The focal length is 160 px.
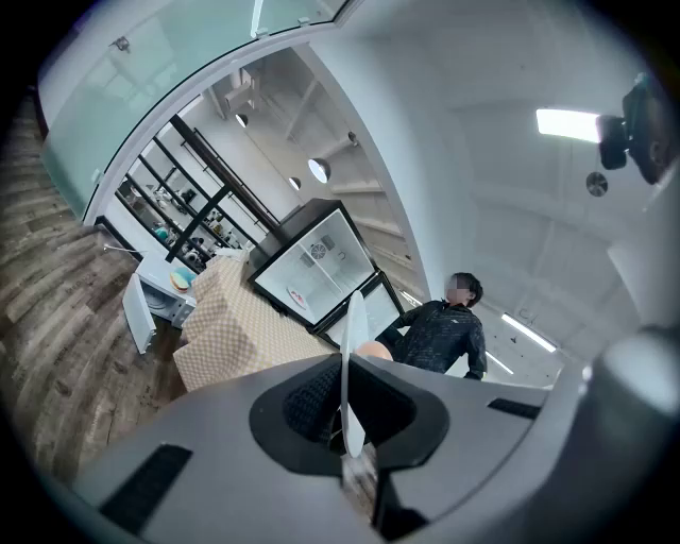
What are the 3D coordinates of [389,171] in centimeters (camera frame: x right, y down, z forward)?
(48.1, -102.7, 142.7)

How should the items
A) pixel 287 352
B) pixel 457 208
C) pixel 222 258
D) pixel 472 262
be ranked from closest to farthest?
pixel 287 352, pixel 222 258, pixel 457 208, pixel 472 262

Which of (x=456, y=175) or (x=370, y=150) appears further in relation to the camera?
(x=456, y=175)

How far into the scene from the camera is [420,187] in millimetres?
1664

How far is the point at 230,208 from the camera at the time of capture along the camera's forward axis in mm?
4331

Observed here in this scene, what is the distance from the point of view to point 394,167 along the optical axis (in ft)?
4.695

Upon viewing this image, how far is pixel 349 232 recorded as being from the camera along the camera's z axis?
0.670 m

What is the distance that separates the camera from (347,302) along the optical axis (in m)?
0.784

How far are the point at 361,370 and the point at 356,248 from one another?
0.686m

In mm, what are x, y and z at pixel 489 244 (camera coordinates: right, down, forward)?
(2745, -527, 2343)

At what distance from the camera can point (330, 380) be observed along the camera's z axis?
8.6 centimetres

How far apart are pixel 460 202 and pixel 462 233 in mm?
590

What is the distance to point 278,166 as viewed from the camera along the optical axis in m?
4.408

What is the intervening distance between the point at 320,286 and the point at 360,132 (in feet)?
4.895

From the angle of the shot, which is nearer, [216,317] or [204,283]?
[216,317]

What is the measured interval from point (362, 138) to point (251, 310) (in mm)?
1730

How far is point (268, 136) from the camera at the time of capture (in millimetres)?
3808
